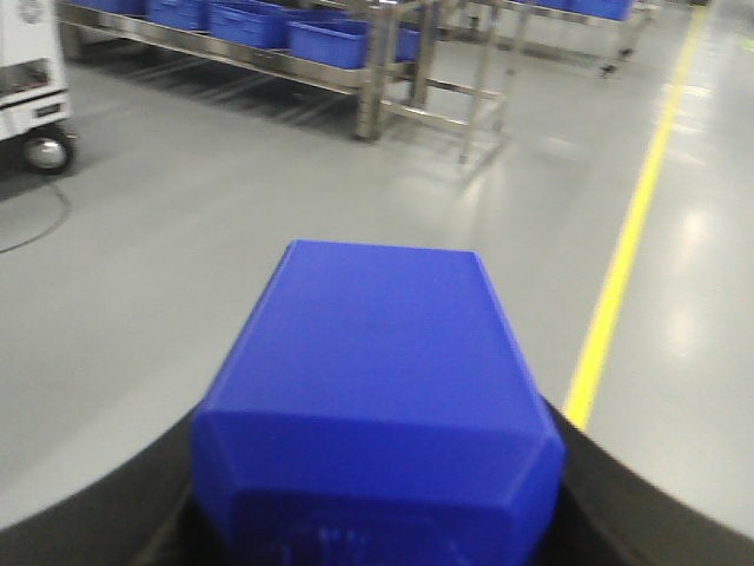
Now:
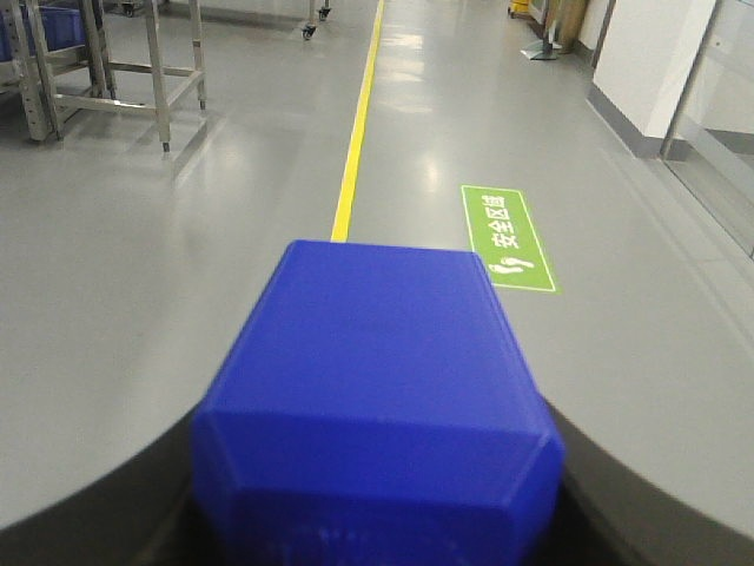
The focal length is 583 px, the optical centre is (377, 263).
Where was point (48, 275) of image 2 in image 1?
hidden
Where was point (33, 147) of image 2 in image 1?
[357, 143]
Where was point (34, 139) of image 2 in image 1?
[360, 136]
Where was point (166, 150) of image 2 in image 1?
[463, 162]
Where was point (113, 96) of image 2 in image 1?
[424, 108]
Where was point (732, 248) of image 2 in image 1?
out of view
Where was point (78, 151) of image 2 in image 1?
[389, 151]
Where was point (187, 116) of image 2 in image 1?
[484, 135]
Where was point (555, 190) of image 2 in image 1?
out of view
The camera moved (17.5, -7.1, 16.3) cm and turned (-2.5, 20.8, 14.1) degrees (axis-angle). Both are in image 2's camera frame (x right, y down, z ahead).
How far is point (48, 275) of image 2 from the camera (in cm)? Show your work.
Same point in image 1: hidden, so can't triangulate
Estimated depth: about 176.1 cm
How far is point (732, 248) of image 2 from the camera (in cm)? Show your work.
Same point in image 1: out of view, so can't triangulate
Estimated depth: about 233.7 cm
